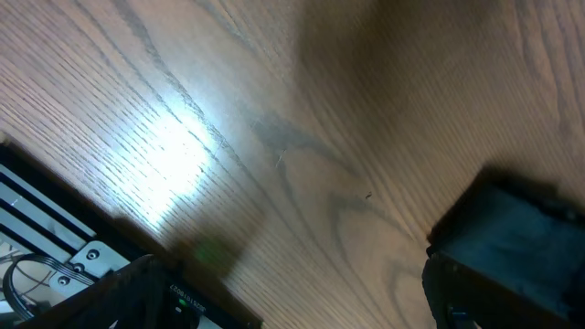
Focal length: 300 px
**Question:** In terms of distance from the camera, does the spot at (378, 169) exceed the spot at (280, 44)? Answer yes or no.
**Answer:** Yes.

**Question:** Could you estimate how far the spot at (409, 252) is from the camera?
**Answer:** The spot at (409, 252) sits 324 millimetres from the camera.

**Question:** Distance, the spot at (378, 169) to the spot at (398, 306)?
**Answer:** Between the spot at (378, 169) and the spot at (398, 306), the distance is 179 millimetres.

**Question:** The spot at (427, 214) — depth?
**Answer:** In this image, the depth of the spot at (427, 214) is roughly 310 millimetres.

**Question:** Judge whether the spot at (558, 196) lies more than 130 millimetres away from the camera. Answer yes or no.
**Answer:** Yes.

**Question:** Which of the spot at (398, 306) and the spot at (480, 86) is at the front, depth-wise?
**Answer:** When the spot at (398, 306) and the spot at (480, 86) are compared by distance to the camera, the closer is the spot at (480, 86).

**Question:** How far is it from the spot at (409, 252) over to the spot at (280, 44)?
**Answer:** The Euclidean distance from the spot at (409, 252) to the spot at (280, 44) measures 252 millimetres.

